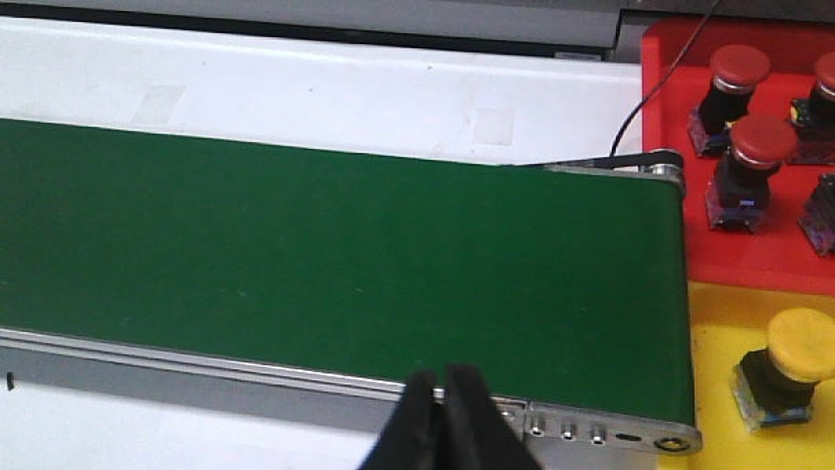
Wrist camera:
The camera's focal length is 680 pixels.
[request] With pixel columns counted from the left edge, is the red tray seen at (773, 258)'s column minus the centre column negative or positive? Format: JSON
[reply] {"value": "positive"}
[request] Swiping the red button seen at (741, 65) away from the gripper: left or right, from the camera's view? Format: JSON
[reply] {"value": "right"}
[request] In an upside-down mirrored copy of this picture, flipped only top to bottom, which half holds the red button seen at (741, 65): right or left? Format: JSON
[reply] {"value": "right"}
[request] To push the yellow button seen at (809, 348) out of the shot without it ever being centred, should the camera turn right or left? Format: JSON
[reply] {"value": "left"}
